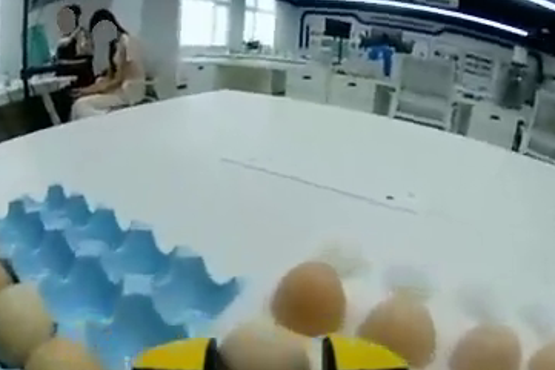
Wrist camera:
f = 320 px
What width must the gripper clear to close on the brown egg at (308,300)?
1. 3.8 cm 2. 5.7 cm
1
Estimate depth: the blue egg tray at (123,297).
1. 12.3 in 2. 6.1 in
2
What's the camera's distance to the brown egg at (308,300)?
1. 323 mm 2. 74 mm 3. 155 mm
3
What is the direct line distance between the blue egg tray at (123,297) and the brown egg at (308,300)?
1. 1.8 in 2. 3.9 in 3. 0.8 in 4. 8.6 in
2
